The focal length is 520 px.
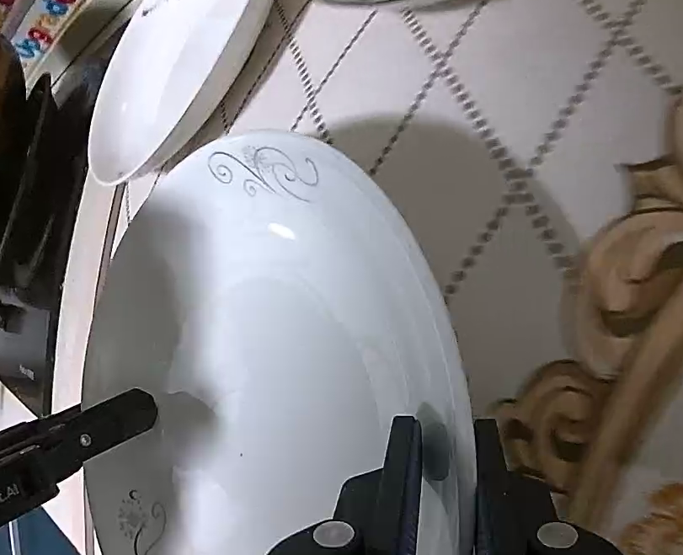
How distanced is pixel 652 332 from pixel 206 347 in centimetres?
15.8

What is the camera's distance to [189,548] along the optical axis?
0.630ft

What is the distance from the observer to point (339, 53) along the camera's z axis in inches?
8.89

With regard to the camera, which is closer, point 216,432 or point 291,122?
point 216,432

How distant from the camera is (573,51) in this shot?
148mm

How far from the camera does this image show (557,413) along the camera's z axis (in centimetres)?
13.4

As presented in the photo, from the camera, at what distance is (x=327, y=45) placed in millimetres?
233

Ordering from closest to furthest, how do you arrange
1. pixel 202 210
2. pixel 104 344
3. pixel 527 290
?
pixel 527 290, pixel 202 210, pixel 104 344

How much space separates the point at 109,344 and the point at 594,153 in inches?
8.23

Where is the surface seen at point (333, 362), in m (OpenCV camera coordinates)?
(-0.003, 0.026, 0.160)

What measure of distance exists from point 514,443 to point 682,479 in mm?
51

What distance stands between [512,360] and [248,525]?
0.12 meters

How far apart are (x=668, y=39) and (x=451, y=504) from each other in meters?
0.15

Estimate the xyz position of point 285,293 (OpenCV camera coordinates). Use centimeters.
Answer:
(-1.9, 0.5, 17.5)

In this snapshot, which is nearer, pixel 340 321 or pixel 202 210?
pixel 340 321

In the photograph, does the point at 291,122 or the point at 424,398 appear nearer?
the point at 424,398

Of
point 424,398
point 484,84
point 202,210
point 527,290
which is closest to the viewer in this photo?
point 424,398

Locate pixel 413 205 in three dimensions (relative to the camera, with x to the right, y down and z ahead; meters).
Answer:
(0.025, -0.025, 0.179)

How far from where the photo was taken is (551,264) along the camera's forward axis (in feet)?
0.47

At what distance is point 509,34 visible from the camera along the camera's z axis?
0.17 meters

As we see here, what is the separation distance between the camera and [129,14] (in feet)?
1.69

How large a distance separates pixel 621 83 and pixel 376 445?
5.23 inches

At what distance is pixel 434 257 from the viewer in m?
0.17
